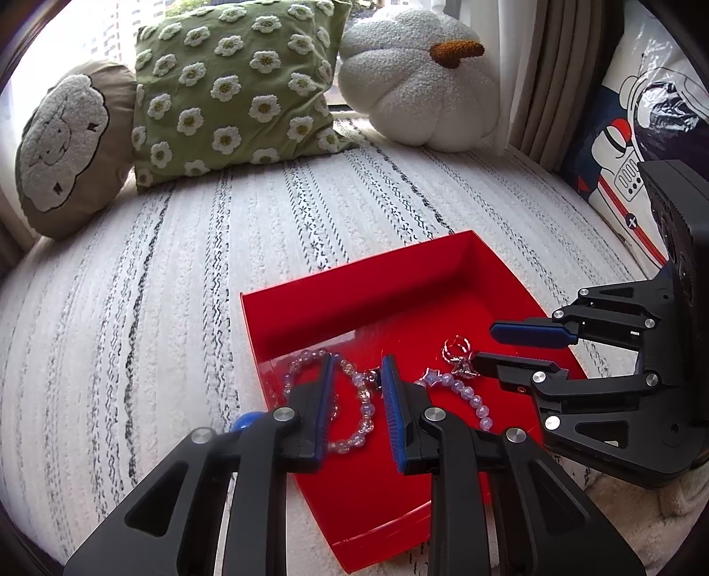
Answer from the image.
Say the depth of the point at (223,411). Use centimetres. Somewhere near 17.3 centimeters.
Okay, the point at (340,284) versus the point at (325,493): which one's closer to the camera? The point at (325,493) is the nearer one.
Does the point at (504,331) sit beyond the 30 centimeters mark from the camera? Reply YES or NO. NO
